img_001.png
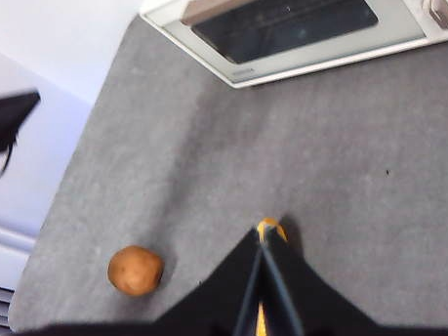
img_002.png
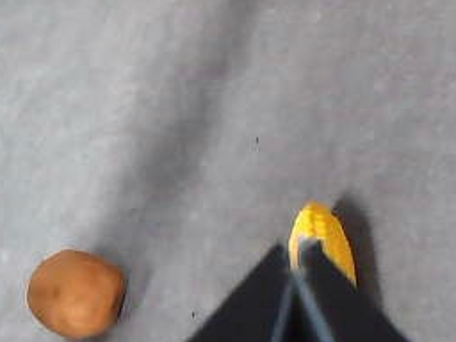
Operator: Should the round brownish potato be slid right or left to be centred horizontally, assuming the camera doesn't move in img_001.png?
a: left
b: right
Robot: b
